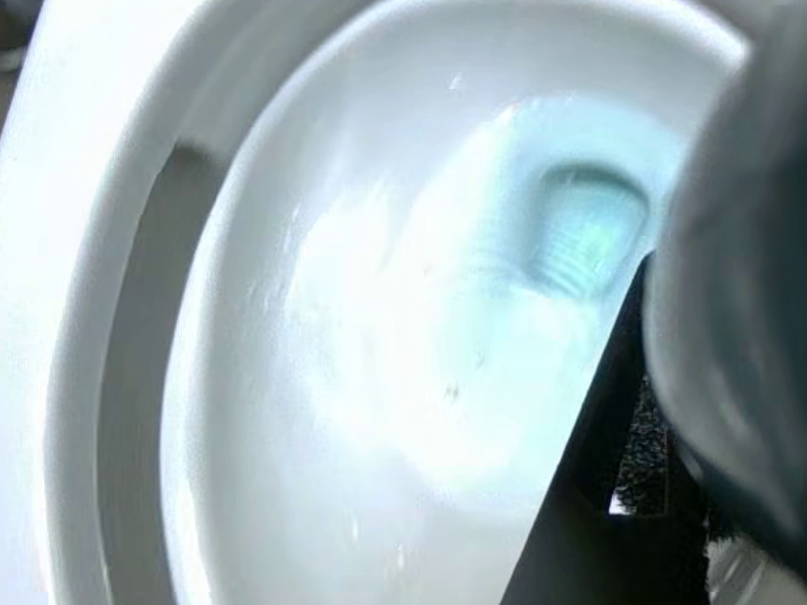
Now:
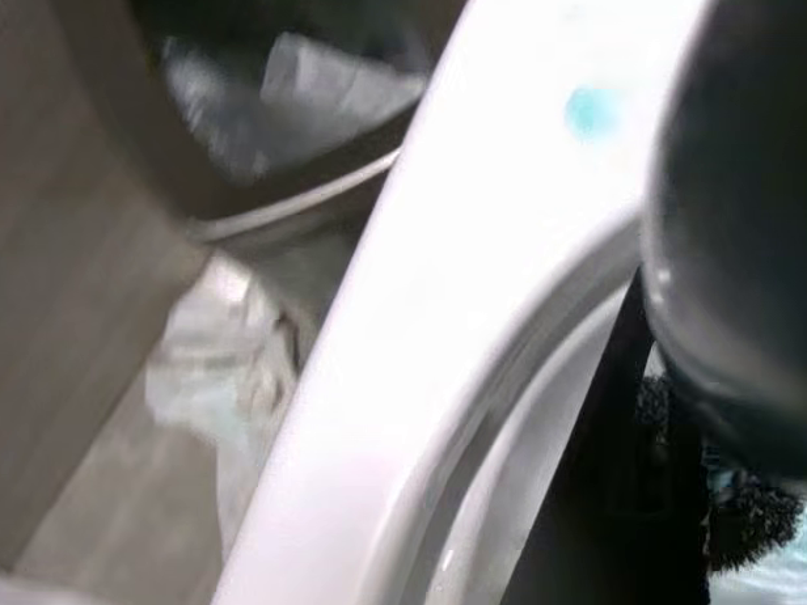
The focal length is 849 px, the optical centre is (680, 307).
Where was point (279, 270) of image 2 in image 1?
hidden
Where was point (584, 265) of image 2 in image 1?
[227, 14]
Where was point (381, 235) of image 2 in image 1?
[57, 8]
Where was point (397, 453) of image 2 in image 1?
[86, 170]
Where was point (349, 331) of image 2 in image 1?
[39, 85]
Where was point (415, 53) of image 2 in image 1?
out of view
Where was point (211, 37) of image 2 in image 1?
out of view
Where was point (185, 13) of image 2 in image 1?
out of view
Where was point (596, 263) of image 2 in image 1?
[241, 14]
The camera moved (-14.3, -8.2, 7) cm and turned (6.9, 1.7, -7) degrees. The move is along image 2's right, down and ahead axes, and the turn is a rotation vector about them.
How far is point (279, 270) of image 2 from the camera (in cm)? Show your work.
Match in image 1: hidden, so can't triangulate
Depth: about 43.6 cm
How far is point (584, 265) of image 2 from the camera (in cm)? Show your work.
Match in image 1: (227, 14)
Lens distortion: small
Without the rotation = (227, 14) rotated by (-6.9, -1.7, 7) degrees = (244, 68)
Shift in x = 244 - 584 = -340 px
Pixels from centre = 244 - 680 = -436 px
Depth = (focal length * move right - pixels from centre * move ahead) / shift = (849 * (-14.3) - (-436) * 7) / (-340) = (-12140.7 - (-3052)) / (-340) = -9088.7 / (-340) = 26.7 cm
